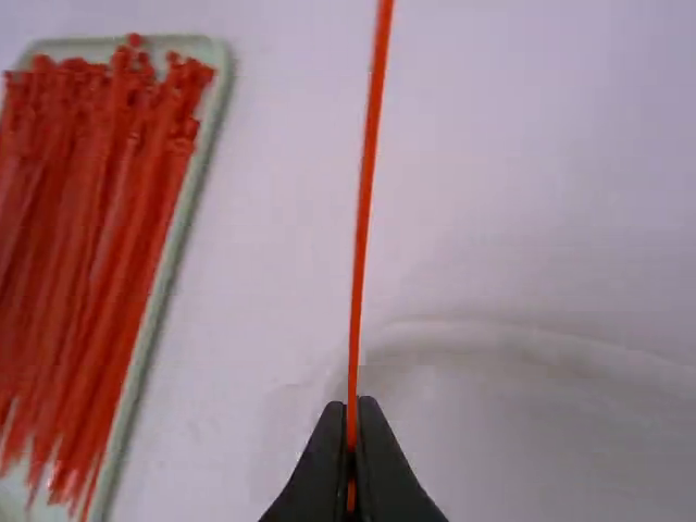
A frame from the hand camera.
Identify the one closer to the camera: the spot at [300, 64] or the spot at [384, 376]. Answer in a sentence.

Between the spot at [300, 64] and the spot at [384, 376], the one closer to the camera is the spot at [384, 376].

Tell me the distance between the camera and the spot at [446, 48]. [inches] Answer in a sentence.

The camera is separated from the spot at [446, 48] by 8.9 in.

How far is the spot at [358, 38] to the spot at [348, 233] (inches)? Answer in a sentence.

A string stretched from the spot at [358, 38] to the spot at [348, 233] would measure 4.7 in.

